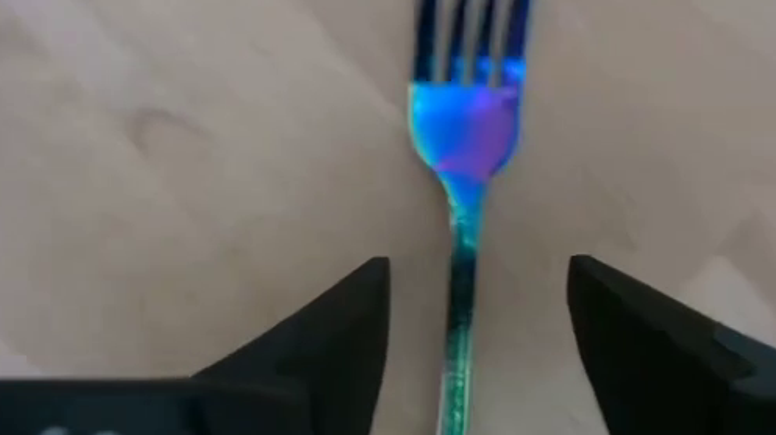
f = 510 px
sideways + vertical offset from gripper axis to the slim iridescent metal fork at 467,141 I'd say 0.3 cm to the left and 2.9 cm up.
